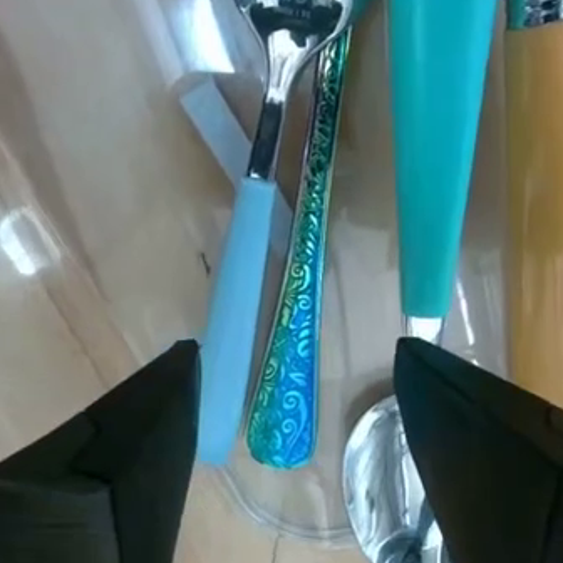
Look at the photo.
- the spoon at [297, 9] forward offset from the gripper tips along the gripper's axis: 20 millimetres
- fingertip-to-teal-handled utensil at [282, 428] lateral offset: left 4 millimetres
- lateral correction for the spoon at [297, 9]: left 3 millimetres
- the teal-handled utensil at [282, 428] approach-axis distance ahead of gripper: 29 millimetres
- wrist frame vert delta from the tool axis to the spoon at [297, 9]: up 67 millimetres
